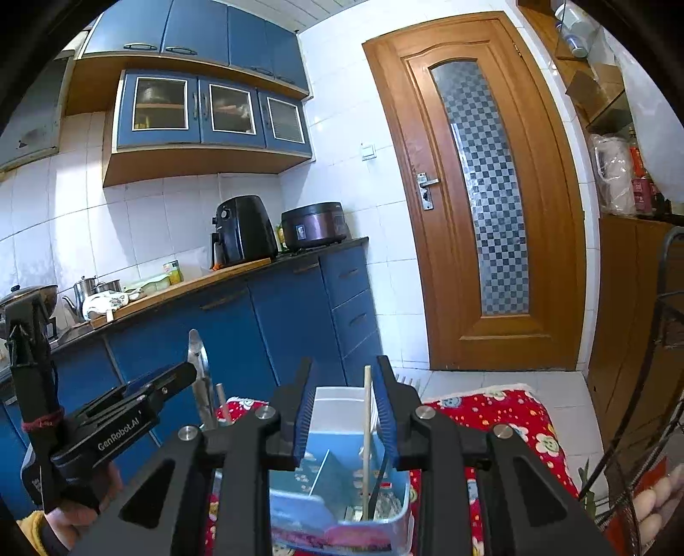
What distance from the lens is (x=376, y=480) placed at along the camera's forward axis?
184 mm

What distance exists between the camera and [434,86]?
90.0 cm

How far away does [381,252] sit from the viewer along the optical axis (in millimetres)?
1373

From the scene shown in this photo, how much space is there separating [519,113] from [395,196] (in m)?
0.79

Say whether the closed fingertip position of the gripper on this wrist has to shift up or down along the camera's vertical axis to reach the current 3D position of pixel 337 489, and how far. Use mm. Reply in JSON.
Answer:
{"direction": "down", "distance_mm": 131}

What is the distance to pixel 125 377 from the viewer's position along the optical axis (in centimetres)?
44.2

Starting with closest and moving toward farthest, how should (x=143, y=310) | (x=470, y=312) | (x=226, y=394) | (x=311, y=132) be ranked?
(x=143, y=310)
(x=226, y=394)
(x=470, y=312)
(x=311, y=132)

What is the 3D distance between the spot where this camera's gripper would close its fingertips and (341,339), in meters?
1.08

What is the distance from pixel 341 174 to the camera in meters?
1.34

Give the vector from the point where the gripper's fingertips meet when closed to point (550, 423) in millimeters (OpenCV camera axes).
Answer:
(282, 136, 113)

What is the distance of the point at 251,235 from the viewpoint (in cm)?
98.5

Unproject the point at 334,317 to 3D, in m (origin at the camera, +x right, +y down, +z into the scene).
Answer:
(-0.038, 0.091, 1.163)

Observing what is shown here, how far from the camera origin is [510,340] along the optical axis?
43.80 inches

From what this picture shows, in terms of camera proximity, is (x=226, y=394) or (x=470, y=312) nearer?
(x=226, y=394)

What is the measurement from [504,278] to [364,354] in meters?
0.82

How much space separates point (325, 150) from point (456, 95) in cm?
79.1

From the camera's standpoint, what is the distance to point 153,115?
23.54 inches

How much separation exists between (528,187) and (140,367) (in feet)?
4.99

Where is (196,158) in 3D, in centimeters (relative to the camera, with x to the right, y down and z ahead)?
(-63.2, -59.4, 88.4)

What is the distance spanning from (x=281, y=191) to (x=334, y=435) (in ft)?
5.42

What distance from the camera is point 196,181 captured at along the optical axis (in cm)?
108.0

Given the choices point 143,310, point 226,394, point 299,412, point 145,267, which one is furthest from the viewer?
point 145,267

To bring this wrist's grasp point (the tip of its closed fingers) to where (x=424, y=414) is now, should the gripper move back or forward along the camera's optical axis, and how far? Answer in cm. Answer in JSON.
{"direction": "back", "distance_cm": 5.3}

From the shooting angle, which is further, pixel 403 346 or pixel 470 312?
pixel 403 346

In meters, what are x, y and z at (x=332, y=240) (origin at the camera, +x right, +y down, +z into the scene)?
(-0.048, -0.266, 1.216)

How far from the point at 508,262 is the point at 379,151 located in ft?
2.74
